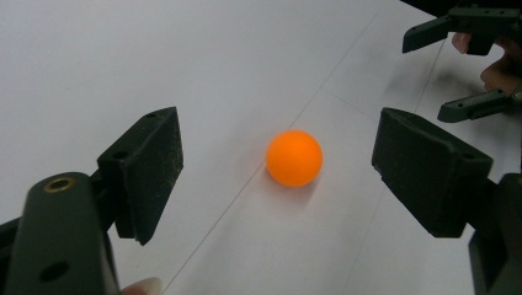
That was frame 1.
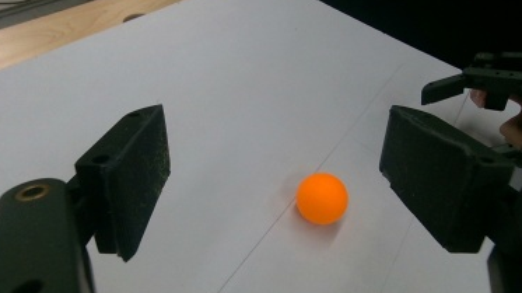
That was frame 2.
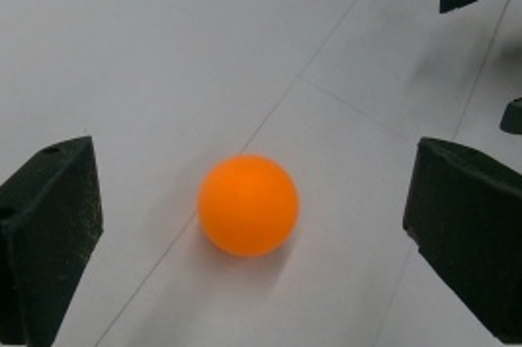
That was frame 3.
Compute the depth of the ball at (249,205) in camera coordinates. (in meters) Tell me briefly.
That's 0.152 m.
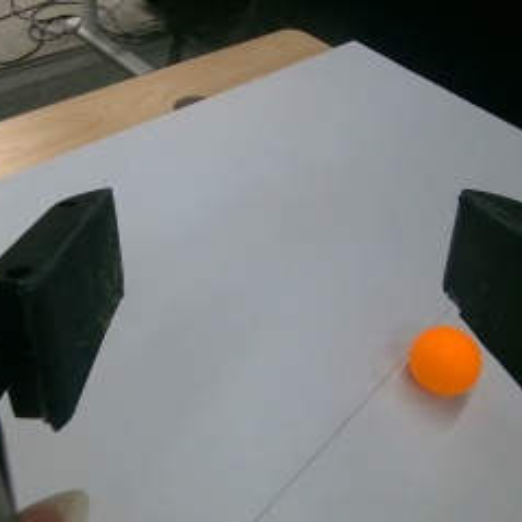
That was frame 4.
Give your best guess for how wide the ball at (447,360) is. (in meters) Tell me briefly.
0.040 m or so.
